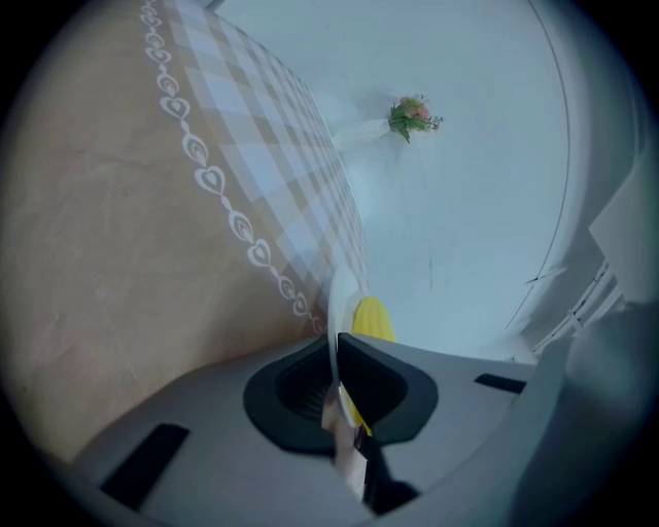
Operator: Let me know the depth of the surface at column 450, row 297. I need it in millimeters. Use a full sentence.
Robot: The surface at column 450, row 297 is at a depth of 955 millimeters.
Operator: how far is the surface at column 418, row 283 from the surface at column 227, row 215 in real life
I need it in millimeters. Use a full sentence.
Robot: The 3D distance between the surface at column 227, row 215 and the surface at column 418, row 283 comes to 1053 millimeters.
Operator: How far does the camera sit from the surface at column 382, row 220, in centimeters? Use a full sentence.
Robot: Along the camera's viewing axis, the surface at column 382, row 220 is 70.4 centimeters out.
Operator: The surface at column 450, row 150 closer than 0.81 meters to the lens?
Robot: yes
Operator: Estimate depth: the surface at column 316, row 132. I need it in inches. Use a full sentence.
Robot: From where the picture was taken, the surface at column 316, row 132 is about 11.3 inches away.
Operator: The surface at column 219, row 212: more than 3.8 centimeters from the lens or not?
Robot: yes
